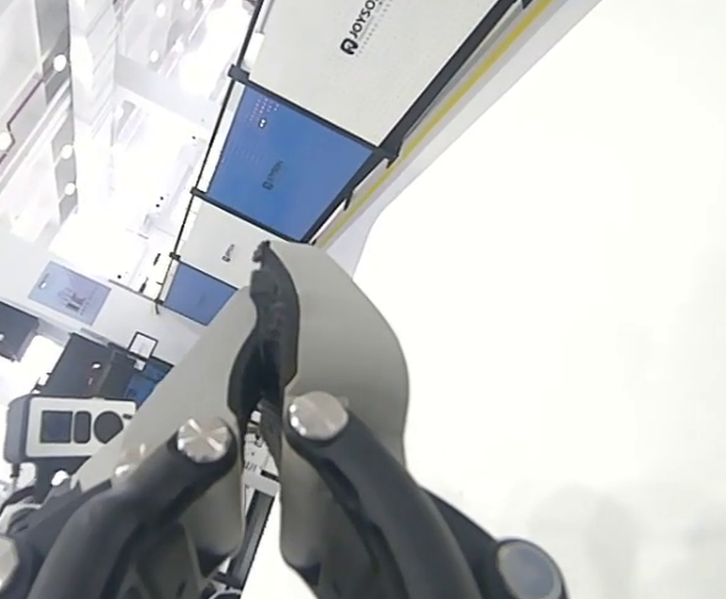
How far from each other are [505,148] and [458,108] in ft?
7.274

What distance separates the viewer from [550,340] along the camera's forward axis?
12.94 inches

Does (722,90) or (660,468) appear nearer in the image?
(660,468)

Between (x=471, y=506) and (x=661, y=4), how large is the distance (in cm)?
32.9

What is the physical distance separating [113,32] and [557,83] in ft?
29.827

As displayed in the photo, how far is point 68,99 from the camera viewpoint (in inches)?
304.68

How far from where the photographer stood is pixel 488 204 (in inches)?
18.64

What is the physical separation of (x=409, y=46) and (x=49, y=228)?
24.109ft

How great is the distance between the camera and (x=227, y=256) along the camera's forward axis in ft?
14.536

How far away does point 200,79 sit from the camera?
8.112 meters

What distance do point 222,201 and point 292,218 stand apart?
1.733 ft

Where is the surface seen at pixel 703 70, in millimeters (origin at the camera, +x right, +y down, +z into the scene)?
(174, -120, 320)

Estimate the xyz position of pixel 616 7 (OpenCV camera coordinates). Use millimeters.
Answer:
(178, -210, 428)

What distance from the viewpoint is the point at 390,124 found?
305.3cm

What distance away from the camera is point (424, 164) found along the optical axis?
2677 millimetres

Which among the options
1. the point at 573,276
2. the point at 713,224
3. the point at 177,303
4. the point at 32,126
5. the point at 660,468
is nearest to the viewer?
the point at 660,468

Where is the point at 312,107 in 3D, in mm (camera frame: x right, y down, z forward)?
(-275, -1066, 3034)

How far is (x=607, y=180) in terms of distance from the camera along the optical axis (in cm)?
35.0

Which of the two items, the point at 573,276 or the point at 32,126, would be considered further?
the point at 32,126

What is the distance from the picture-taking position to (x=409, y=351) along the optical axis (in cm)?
48.5

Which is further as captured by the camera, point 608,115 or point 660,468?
point 608,115

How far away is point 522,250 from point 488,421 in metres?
0.121

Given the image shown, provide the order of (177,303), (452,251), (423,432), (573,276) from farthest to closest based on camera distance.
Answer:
(177,303), (452,251), (423,432), (573,276)
